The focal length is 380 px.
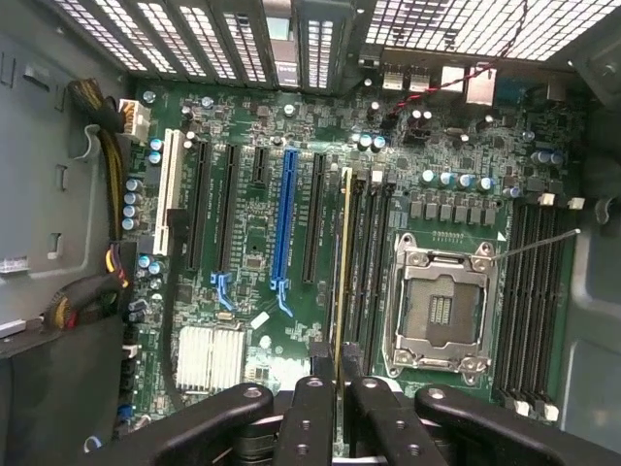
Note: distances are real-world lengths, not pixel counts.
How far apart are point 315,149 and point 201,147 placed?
0.080 meters

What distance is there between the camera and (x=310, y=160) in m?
0.273

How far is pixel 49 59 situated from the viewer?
196 millimetres

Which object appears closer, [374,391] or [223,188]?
[374,391]

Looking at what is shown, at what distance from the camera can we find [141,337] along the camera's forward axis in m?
0.275

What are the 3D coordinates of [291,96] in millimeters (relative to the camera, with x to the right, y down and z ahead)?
(-13, -101, 273)

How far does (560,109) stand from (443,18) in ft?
0.441

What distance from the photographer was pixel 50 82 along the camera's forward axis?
0.652ft

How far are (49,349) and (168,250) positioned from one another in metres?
0.095

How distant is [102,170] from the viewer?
0.835ft

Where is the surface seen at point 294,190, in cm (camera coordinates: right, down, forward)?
(-1.1, -3.3, 27.1)

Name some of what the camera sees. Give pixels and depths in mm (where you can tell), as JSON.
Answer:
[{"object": "ram", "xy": [343, 263]}, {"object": "empty processor socket", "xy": [441, 306], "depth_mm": 271}]

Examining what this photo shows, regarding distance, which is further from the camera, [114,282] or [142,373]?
[142,373]

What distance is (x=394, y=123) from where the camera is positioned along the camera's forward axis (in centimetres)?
26.4

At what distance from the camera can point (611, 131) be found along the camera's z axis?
25.0cm

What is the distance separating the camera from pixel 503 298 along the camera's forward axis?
273mm

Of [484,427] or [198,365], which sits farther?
[198,365]

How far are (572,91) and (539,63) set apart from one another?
52 millimetres
